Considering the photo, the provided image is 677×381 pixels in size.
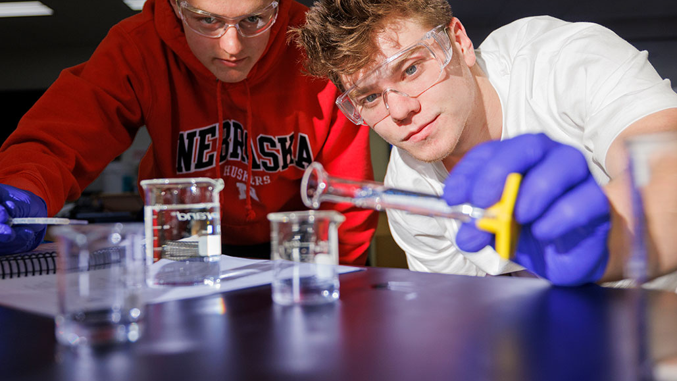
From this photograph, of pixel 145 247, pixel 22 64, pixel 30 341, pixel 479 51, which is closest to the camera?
pixel 30 341

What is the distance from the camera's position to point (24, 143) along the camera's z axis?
5.06 feet

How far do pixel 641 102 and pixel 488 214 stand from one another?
20.1 inches

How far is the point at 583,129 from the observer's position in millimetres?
1322

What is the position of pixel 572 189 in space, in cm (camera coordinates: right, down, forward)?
(29, 0, 76)

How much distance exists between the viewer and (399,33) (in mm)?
1334

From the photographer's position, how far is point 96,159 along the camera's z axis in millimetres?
1689

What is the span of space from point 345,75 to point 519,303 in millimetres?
759

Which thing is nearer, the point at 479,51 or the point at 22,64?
the point at 479,51

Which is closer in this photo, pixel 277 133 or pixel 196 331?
pixel 196 331

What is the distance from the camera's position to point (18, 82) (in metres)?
8.33

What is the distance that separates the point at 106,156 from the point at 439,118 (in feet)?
3.08

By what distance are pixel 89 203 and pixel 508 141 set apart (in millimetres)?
4342

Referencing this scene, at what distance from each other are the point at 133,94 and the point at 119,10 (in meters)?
5.25

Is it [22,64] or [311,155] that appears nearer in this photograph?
[311,155]

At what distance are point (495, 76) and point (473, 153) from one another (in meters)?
0.80

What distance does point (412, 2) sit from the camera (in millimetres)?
1351

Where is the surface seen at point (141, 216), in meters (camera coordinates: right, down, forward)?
(-1.10, 0.14, 3.53)

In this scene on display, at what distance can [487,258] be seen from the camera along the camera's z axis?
4.73 ft

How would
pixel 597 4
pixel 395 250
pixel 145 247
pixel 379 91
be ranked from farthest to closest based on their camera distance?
1. pixel 597 4
2. pixel 395 250
3. pixel 379 91
4. pixel 145 247

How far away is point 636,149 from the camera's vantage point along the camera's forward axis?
0.47 m

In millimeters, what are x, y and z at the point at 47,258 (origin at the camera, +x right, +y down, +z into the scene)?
(-523, 121, 1144)

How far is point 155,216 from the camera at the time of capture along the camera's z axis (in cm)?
102
